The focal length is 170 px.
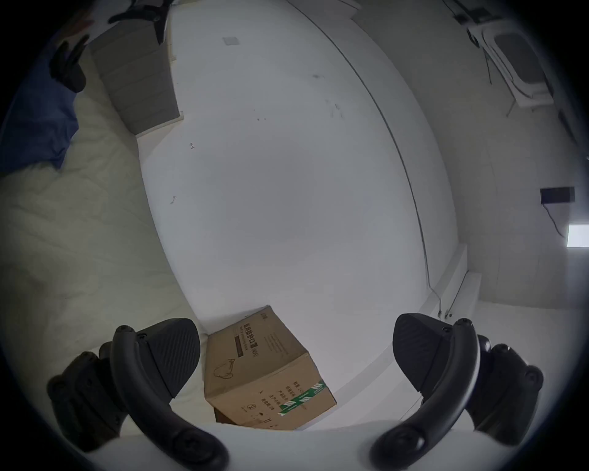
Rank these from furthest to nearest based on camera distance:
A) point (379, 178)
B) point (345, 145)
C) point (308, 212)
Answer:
1. point (379, 178)
2. point (345, 145)
3. point (308, 212)

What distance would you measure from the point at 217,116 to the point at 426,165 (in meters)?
3.048

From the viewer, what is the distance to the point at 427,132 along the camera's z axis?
2452mm

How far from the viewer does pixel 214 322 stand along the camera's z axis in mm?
1030

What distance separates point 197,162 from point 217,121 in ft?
1.233

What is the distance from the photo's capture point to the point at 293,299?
4.135 feet

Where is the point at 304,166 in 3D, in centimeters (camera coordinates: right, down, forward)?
(8.1, -55.9, 132.4)

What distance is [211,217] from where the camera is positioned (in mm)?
1049

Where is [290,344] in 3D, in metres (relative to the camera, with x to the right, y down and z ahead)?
(-0.014, 0.496, 0.697)

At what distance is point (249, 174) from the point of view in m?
1.152

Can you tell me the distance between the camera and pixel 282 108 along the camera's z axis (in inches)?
49.42

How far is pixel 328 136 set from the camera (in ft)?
4.705

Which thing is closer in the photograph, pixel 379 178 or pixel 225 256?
pixel 225 256

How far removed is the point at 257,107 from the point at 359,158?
42.65 inches

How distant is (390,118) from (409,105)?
3.968 feet

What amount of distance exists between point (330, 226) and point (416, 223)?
4.873ft

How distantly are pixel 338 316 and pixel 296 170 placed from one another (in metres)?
1.297

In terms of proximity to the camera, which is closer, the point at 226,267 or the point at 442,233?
the point at 226,267

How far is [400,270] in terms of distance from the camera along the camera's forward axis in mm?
1798

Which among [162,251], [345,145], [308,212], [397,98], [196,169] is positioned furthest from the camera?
[397,98]

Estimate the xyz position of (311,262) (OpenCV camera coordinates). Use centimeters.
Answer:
(13.2, 20.0, 132.6)

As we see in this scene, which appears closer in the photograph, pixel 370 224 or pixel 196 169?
pixel 196 169

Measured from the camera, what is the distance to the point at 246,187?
114.6 centimetres
